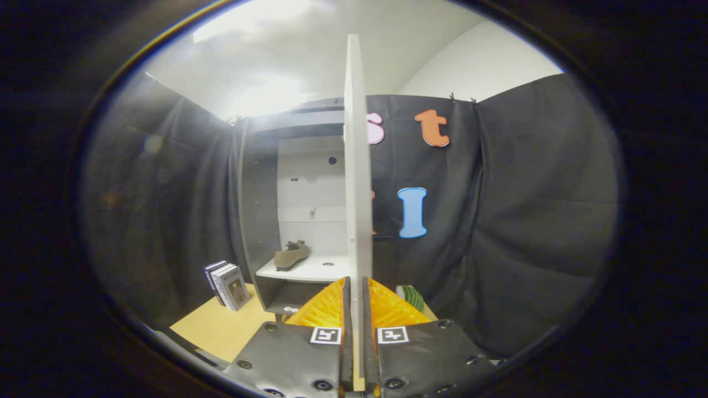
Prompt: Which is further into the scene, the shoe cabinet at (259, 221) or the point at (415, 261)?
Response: the point at (415, 261)

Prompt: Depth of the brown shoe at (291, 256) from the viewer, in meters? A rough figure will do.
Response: 0.59 m

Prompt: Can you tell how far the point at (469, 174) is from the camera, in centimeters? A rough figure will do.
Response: 76 cm

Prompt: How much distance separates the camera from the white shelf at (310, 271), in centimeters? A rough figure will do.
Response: 57 cm

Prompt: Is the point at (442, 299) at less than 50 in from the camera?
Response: yes

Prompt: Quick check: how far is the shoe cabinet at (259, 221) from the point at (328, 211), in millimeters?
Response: 304 mm

